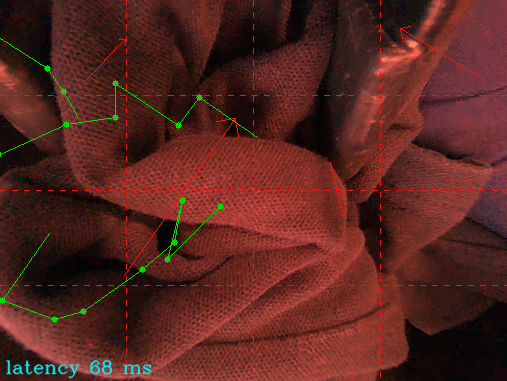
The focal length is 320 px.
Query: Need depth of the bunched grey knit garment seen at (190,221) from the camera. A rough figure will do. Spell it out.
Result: Six centimetres
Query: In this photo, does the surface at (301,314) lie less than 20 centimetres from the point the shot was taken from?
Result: Yes
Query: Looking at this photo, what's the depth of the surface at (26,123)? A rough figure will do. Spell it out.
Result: Six centimetres
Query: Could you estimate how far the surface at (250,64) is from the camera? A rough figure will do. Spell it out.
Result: Seven centimetres
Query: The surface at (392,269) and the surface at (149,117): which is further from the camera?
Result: The surface at (392,269)
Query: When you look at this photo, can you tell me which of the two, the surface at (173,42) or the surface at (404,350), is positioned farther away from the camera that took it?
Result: The surface at (404,350)
